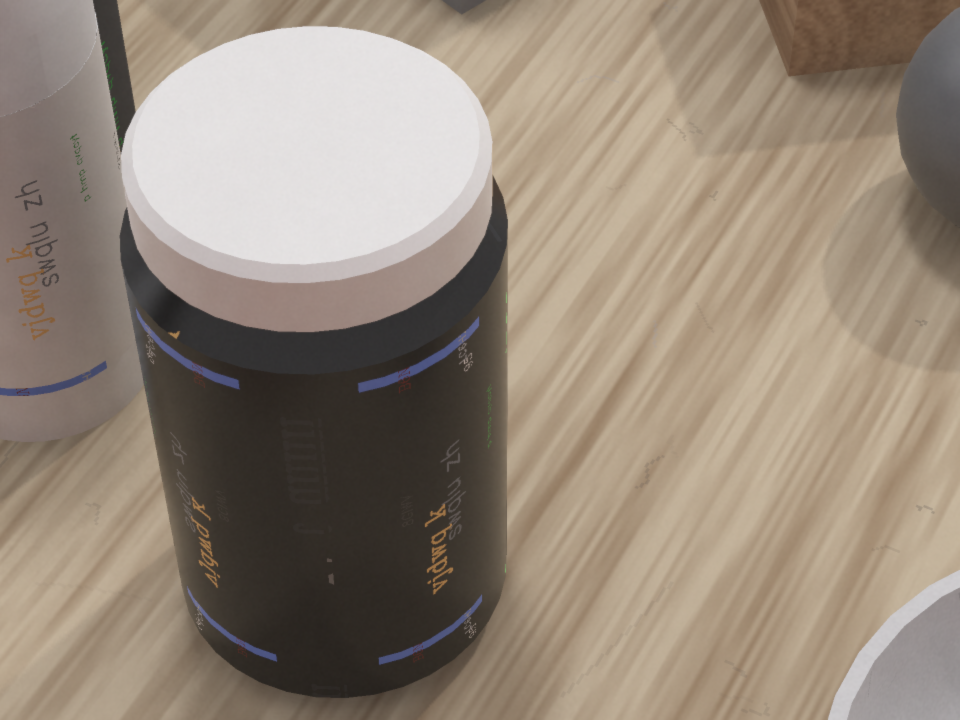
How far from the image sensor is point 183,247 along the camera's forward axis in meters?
0.333

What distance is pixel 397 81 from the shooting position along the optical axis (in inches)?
14.03

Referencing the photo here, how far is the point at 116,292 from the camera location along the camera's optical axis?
1.458 ft

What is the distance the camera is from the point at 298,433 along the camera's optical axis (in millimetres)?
352

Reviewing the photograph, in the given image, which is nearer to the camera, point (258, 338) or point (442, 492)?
point (258, 338)

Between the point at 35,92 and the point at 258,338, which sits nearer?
the point at 258,338

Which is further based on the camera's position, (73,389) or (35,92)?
(73,389)

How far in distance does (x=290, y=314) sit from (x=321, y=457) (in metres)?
0.032

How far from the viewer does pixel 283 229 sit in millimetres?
334

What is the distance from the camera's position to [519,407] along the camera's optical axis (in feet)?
1.528

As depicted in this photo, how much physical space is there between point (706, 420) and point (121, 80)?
15.5cm

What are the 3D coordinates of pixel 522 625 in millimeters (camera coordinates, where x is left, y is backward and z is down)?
(-8, -429, 52)

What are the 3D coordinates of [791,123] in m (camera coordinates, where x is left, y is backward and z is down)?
(-0.075, -0.524, -0.057)

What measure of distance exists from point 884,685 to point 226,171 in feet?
0.472

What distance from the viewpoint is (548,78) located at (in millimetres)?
535

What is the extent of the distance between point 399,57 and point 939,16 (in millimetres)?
211

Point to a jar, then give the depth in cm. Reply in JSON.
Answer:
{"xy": [324, 353], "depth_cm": 34.1}

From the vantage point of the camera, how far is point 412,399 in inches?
13.89
